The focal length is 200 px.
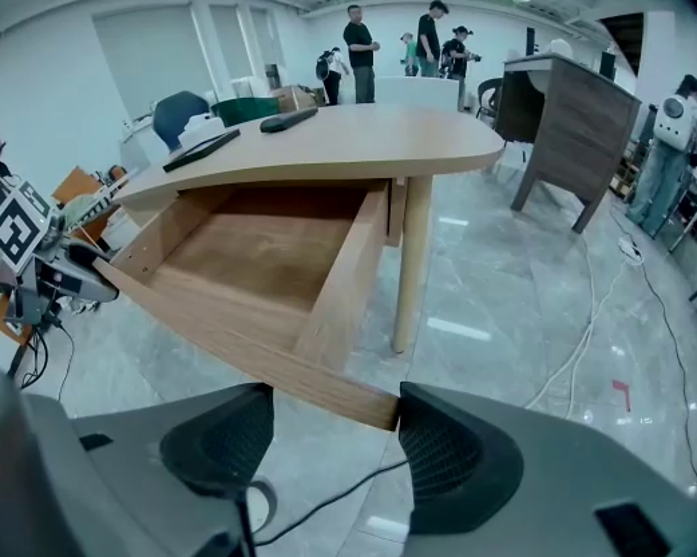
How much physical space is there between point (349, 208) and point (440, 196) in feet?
3.06

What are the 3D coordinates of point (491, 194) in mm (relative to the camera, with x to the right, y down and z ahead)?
(805, -467, 963)

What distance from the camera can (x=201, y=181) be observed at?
198 millimetres

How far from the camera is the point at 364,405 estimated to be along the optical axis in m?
0.08

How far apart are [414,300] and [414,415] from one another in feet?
1.04

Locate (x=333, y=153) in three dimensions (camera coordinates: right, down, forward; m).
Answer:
(-0.012, -0.115, 0.168)

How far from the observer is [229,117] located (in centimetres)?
195.1

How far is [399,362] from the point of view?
0.47m

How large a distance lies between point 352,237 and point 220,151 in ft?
1.03

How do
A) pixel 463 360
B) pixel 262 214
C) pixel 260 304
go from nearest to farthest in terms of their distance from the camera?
pixel 260 304, pixel 262 214, pixel 463 360

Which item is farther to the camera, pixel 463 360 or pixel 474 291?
pixel 474 291

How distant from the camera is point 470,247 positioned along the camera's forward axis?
0.71 metres

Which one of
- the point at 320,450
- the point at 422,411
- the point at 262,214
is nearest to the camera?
the point at 422,411

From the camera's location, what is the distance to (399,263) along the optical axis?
677 mm

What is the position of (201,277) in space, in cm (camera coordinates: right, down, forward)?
(-15.7, -0.2, 18.3)

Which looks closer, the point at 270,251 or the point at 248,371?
the point at 248,371

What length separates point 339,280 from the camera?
116mm

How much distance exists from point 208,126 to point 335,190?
1.344ft

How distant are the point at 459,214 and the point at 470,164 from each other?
2.666ft

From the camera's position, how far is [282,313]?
0.15m

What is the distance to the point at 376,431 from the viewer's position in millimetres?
376

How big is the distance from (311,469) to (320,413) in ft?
0.42

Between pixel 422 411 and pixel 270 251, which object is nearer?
pixel 422 411
